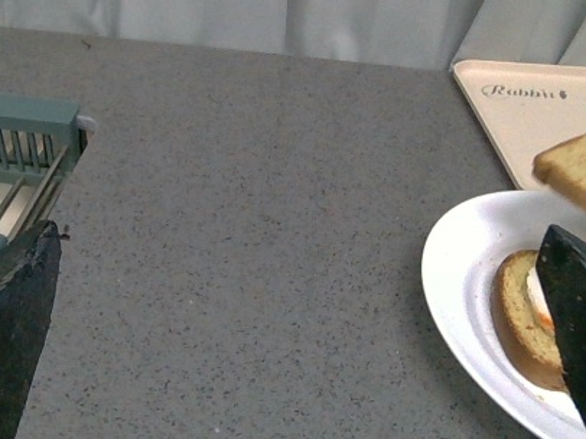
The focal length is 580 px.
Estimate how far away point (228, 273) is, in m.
0.408
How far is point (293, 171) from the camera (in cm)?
51.8
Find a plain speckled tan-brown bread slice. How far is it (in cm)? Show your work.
Position in the image: (531, 350)
Edges: (508, 258), (537, 384)
Size in the image = sqrt((537 - 508)**2 + (384 - 258)**2) = 129 px
Actual size ~ 8.3 cm
Distance from the camera = focal length * actual size / size in the image = 580 * 8.3 / 129 = 37.3 cm
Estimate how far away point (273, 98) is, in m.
0.630
